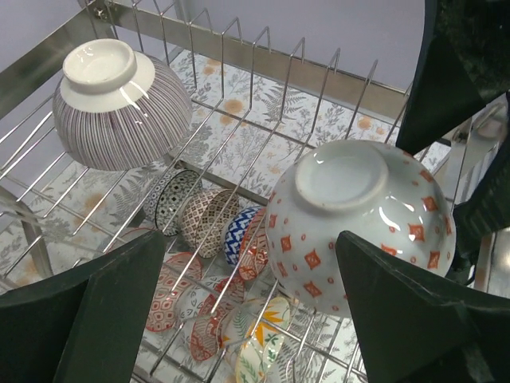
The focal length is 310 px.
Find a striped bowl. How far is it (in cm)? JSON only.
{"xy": [123, 105], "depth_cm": 21.9}
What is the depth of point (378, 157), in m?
0.164
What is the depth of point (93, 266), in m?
0.096
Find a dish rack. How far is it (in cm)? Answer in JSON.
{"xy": [213, 76], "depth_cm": 77.9}
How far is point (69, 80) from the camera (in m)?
0.210
